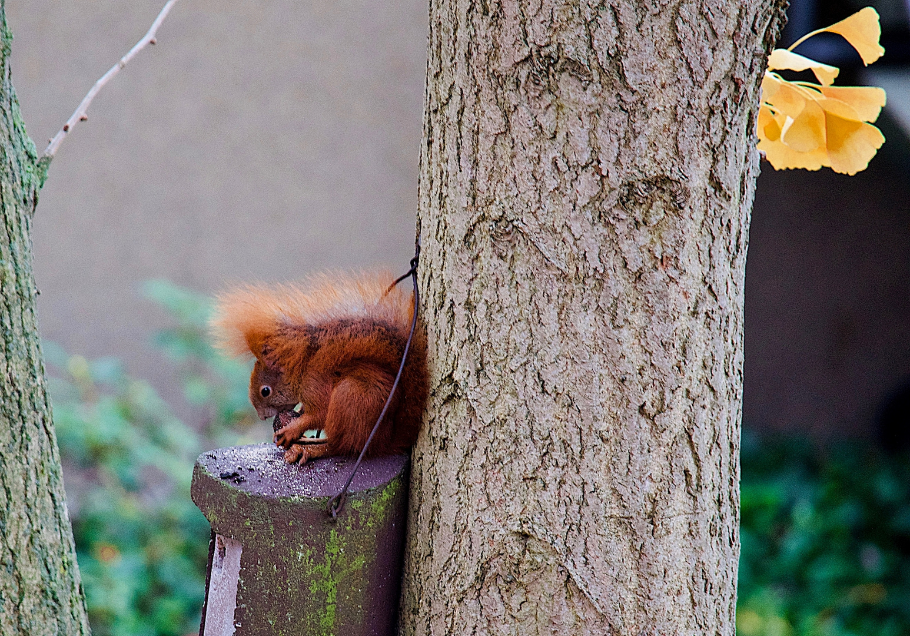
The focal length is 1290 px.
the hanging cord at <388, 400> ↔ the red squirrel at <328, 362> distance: 2.3 in
